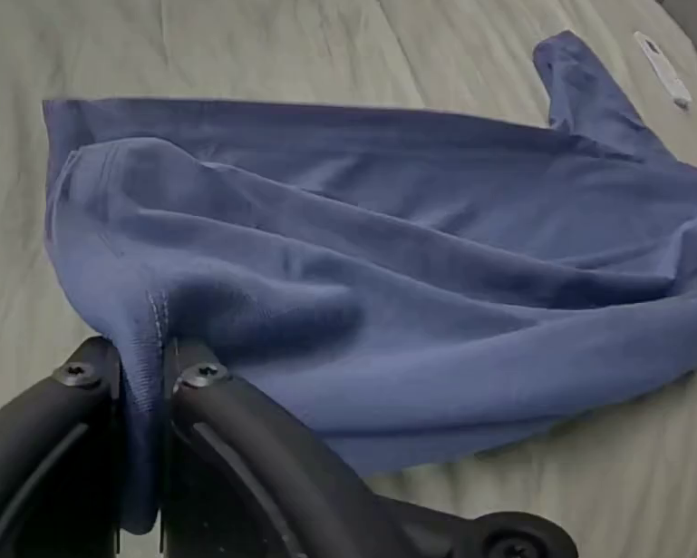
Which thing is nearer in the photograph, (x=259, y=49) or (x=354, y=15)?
(x=259, y=49)

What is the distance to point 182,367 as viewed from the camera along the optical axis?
0.314ft

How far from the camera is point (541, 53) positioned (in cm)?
54.2

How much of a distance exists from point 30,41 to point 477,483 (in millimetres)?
395

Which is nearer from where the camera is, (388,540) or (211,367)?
(388,540)

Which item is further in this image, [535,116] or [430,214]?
[535,116]

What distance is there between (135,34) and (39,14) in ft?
0.24

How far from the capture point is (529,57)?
54.0 cm

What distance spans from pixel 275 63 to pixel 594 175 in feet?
0.94

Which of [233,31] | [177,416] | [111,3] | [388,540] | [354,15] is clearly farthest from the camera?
[354,15]

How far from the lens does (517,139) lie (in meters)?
0.39

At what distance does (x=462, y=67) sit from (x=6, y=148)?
0.40m

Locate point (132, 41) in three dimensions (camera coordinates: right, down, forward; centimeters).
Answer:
(-14.3, -16.1, 30.3)

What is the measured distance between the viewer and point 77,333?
22.2 centimetres

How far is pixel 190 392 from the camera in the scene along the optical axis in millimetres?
88

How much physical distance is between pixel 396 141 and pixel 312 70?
96 mm

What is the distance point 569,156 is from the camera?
416 mm

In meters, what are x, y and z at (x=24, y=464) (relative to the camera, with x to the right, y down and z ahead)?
(-0.042, 0.030, 0.063)

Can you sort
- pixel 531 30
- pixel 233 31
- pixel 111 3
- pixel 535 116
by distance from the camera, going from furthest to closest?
pixel 531 30 > pixel 535 116 > pixel 233 31 > pixel 111 3

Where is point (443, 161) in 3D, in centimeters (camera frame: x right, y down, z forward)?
(6.5, -7.4, 34.5)

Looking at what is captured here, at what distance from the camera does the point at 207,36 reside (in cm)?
33.6

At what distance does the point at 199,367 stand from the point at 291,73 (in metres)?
0.31

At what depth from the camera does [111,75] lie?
283 millimetres
